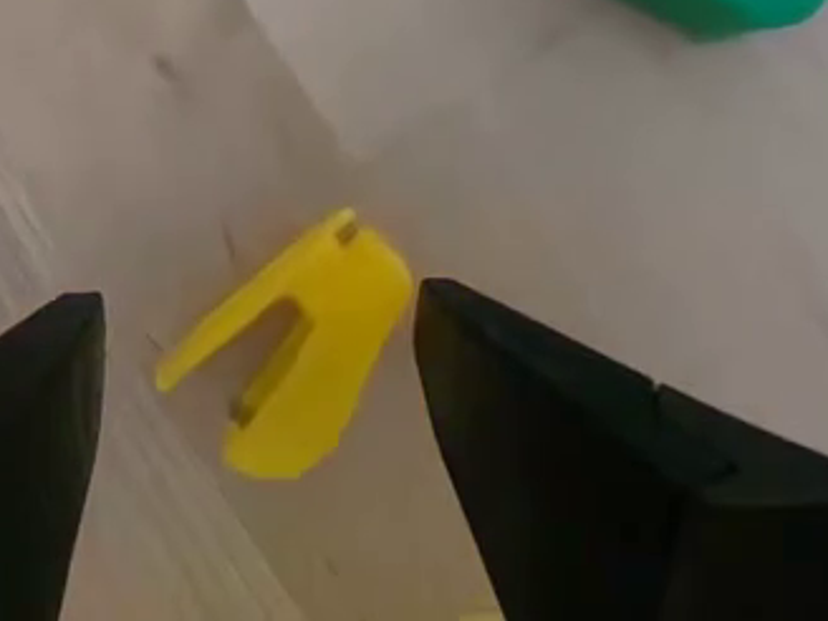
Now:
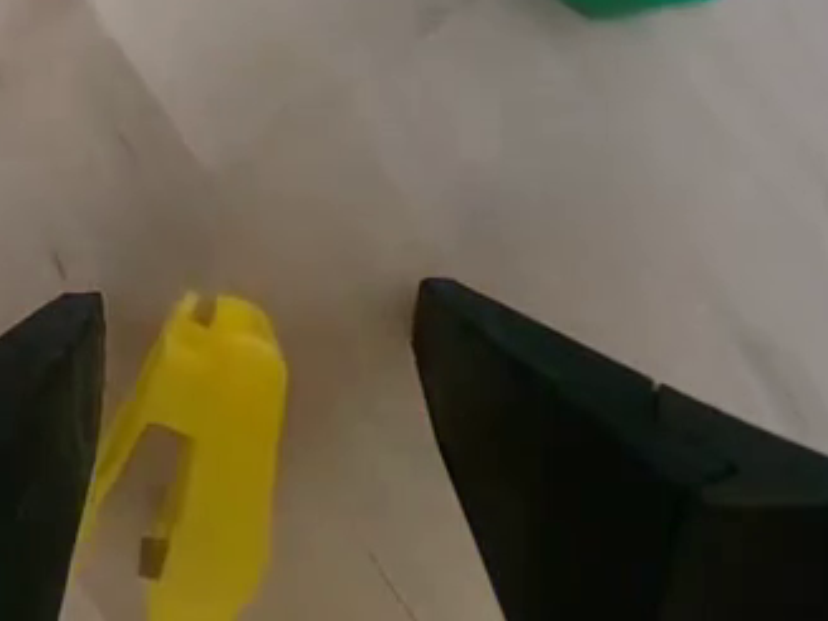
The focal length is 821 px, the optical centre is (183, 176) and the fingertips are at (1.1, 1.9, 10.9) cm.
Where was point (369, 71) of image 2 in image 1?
[493, 84]
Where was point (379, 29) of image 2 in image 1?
[503, 48]
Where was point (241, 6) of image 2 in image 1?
[384, 28]
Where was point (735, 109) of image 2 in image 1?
[825, 118]
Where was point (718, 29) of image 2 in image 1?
[809, 48]
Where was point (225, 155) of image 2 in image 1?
[368, 148]
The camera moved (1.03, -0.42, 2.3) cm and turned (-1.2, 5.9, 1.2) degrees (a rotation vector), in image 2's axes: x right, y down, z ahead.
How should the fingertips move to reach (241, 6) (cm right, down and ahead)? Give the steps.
Same point in image 1: (384, 28)
Lens distortion: small
Without the rotation = (384, 28) rotated by (1.2, -5.9, -1.2) degrees = (294, 10)
Parallax in x = 294 - 241 = 53 px
Pixels from centre = 294 - 183 = 111 px
Depth = (focal length * move right - pixels from centre * move ahead) / parallax = (821 * 1.03 - 111 * 2.3) / 53 = (845.63 - 255.3) / 53 = 590.33 / 53 = 11.1 cm
Right of the camera = (x - centre x) * depth / focal length = (241 - 183) * 11.1 / 821 = 0.8 cm
Down from the camera = (y - centre y) * depth / focal length = (6 - 176) * 11.1 / 821 = -2.3 cm
From the fingertips = (right, down, depth) - fingertips = (0.8, -2.3, 11.1) - (1.1, 1.9, 10.9) = (-0.3, -4.2, 0.2) cm
Is that point where the fingertips would close? no
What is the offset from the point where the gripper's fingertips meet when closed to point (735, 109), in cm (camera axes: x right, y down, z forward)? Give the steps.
Same point in image 1: (825, 118)
Lens distortion: small, but there's too little parallax to triangulate reliably
Depth ~ 10.4 cm
Right of the camera = (x - centre x) * depth / focal length = (735 - 183) * 10.4 / 821 = 7.0 cm
Down from the camera = (y - centre y) * depth / focal length = (109 - 176) * 10.4 / 821 = -0.8 cm
From the fingertips = (right, down, depth) - fingertips = (7.0, -0.8, 10.4) - (1.1, 1.9, 10.9) = (5.9, -2.7, -0.5) cm
Is that point where the fingertips would close? no
